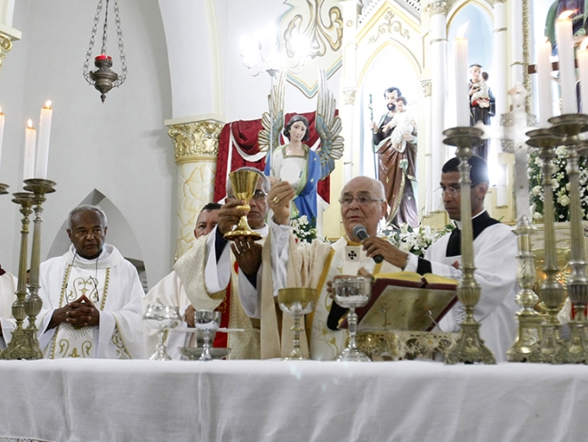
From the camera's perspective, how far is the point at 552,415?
194 centimetres

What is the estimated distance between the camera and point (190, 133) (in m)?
10.7

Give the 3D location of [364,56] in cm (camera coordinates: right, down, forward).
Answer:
(81, -188, 906)

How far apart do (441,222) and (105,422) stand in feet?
20.8

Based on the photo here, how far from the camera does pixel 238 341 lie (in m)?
3.85

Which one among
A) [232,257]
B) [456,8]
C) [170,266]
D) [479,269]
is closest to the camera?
[479,269]

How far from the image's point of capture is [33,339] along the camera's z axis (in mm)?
3237

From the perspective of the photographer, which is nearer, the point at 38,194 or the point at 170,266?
the point at 38,194

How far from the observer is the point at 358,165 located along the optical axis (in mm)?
8981

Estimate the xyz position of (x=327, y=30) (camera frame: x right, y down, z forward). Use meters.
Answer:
(0.44, -2.50, 10.38)

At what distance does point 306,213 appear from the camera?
9064 mm

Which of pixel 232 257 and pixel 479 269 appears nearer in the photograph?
pixel 479 269

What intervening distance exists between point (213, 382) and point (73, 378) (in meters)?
0.51

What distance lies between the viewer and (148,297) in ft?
18.5

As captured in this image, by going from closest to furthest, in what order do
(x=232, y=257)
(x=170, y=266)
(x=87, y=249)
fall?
(x=232, y=257)
(x=87, y=249)
(x=170, y=266)

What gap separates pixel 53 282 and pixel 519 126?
3524mm

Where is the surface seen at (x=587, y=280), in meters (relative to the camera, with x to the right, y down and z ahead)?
(0.89, 0.18, 2.43)

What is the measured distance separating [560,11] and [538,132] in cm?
623

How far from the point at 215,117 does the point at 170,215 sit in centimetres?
165

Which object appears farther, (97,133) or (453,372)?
(97,133)

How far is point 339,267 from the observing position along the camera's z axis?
382 centimetres

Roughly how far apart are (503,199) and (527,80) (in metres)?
1.31

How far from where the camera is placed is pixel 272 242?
3.48m
